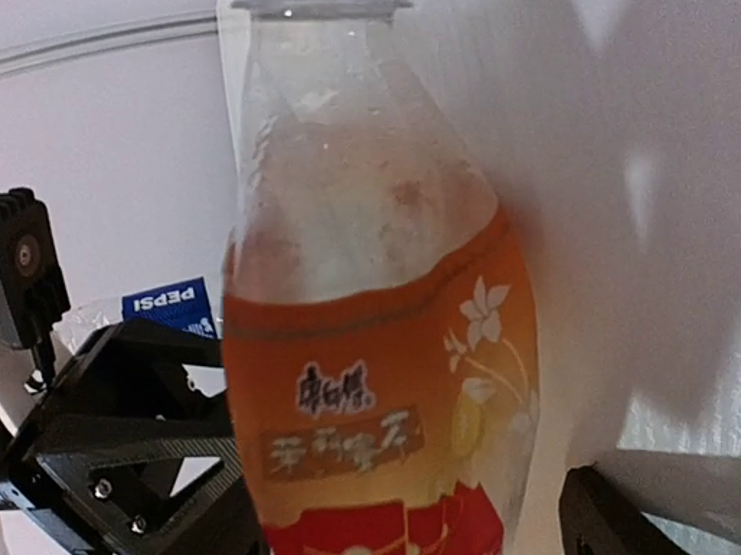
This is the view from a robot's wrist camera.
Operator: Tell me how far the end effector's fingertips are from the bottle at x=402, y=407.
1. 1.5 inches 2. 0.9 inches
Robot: 1
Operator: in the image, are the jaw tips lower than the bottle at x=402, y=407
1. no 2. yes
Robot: 2
